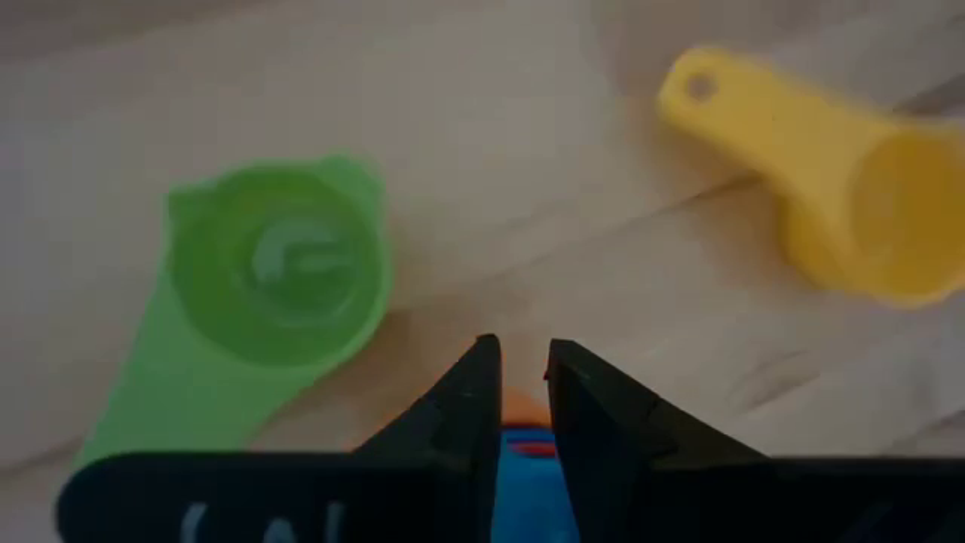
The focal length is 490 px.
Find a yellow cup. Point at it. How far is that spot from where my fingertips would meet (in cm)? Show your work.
Where the fingertips would meet: pixel (530, 361), depth ~ 11.0 cm
Yellow cup: pixel (845, 181), depth ~ 16.9 cm
Forward = object depth - fingertip depth = 16.9 - 11.0 = 5.9 cm
Right of the fingertips ~ 11.6 cm
Down from the fingertips ~ -5.2 cm
Total distance = sqrt(forward**2 + right**2 + down**2) = sqrt(5.9**2 + 11.6**2 + (-5.2)**2) = 14.0 cm
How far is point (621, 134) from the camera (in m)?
0.186
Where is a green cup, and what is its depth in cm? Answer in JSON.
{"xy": [279, 263], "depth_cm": 14.4}
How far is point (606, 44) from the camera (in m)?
0.183
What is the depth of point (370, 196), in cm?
13.5
